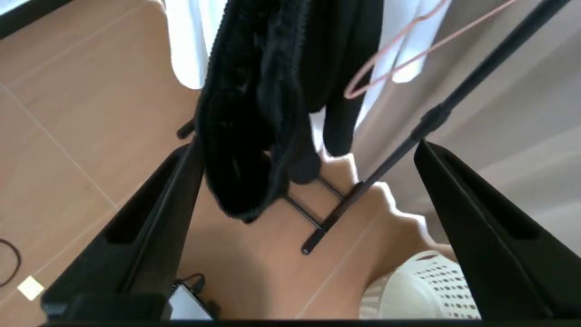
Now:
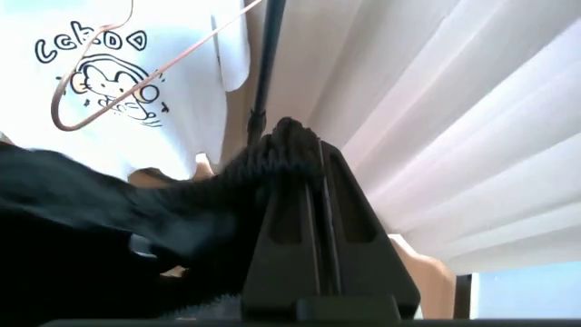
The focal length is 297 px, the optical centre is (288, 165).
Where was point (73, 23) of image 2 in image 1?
out of view
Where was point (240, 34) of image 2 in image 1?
[435, 30]
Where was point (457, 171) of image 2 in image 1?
out of view
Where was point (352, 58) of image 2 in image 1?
[548, 78]
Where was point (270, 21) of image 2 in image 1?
[528, 28]
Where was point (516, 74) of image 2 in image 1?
out of view
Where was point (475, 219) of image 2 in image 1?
out of view
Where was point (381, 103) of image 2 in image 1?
[564, 133]
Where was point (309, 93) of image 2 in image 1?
[473, 103]
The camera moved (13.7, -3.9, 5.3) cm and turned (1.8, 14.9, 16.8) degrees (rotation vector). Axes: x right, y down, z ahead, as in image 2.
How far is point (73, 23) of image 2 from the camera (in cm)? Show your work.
Match in image 1: out of view, so can't triangulate
Estimated depth ≈ 43.8 cm
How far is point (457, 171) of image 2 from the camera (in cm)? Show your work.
Match in image 1: out of view, so can't triangulate
Estimated depth ≈ 75.1 cm
